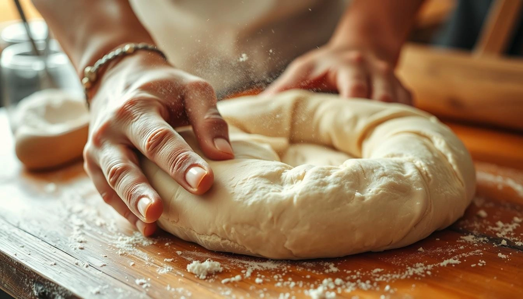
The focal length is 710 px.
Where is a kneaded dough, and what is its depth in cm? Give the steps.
Location: (322, 180)
Endpoints: (160, 192), (471, 166)
Apparent size = √((471 - 160)² + (192 - 166)²) = 312 px
Physical size ≈ 24.6 cm
Distance = focal length × physical size / apparent size = 710 × 24.6 / 312 = 56.0 cm
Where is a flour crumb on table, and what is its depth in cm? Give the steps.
Location: (204, 268)
Endpoints: (187, 269), (223, 268)
Apparent size = √((223 - 187)² + (269 - 268)²) = 36 px
Physical size ≈ 2.6 cm
Distance = focal length × physical size / apparent size = 710 × 2.6 / 36 = 51.3 cm
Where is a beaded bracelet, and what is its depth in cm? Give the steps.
Location: (109, 57)
Endpoints: (81, 80), (151, 44)
Apparent size = √((151 - 81)² + (80 - 44)²) = 79 px
Physical size ≈ 7.2 cm
Distance = focal length × physical size / apparent size = 710 × 7.2 / 79 = 64.7 cm
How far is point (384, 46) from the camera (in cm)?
87.0
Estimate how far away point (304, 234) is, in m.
0.53
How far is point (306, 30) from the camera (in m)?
0.90
